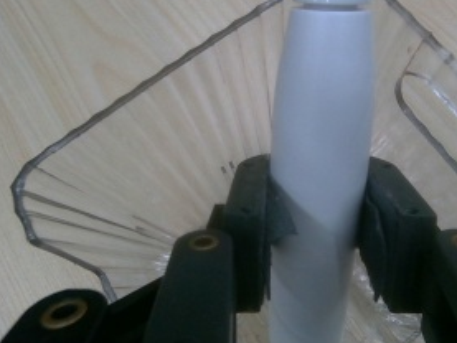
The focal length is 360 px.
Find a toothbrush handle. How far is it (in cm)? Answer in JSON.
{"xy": [319, 142], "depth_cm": 7.9}
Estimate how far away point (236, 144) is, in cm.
19.0
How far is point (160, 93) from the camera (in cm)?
20.0
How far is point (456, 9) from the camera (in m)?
0.219
